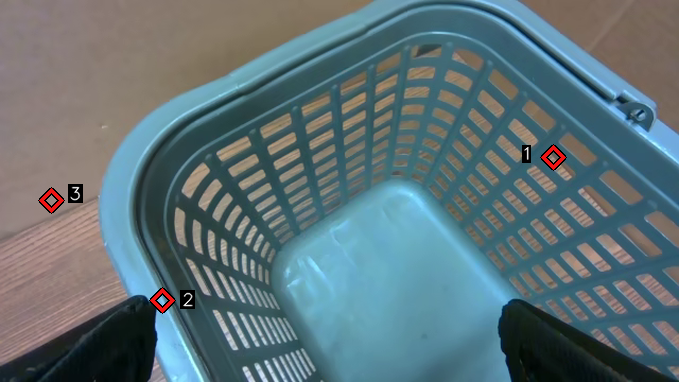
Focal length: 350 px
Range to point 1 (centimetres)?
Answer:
28 centimeters
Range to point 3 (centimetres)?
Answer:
46 centimeters
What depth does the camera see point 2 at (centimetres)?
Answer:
17 centimeters
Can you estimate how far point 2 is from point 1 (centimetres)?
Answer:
30 centimeters
